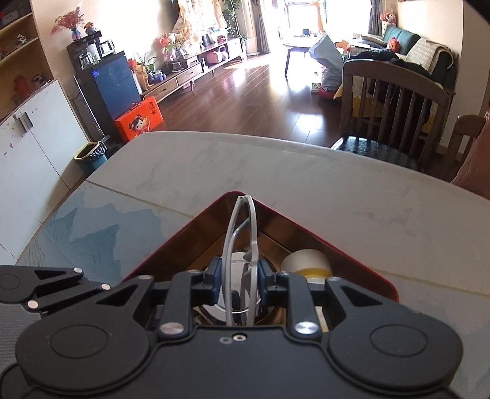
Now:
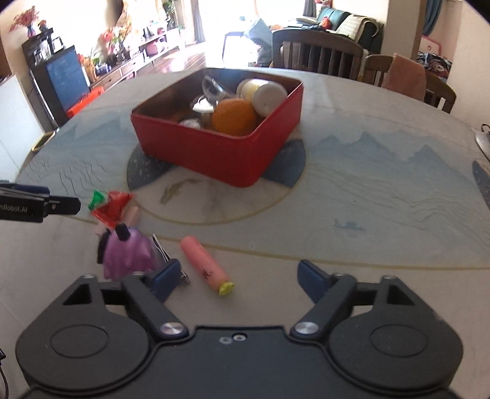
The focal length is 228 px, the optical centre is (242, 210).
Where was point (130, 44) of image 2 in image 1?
[188, 52]
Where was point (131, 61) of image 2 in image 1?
[189, 71]
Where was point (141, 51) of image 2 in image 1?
[200, 60]
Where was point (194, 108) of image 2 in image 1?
hidden
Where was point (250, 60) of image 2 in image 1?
[315, 81]
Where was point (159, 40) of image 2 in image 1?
[219, 49]
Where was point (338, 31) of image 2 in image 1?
[409, 56]
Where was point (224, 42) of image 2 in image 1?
[287, 57]
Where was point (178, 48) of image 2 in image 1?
[240, 58]
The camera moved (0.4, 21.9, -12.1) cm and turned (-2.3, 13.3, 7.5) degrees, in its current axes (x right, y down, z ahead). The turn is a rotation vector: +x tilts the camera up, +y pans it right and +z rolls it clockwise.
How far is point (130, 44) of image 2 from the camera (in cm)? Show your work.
In image 1: (188, 52)
Lens distortion: too large to triangulate
Depth by eye ≈ 227.2 cm
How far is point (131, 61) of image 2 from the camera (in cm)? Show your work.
In image 1: (189, 71)
Lens distortion: too large to triangulate
Depth by eye ≈ 226.8 cm
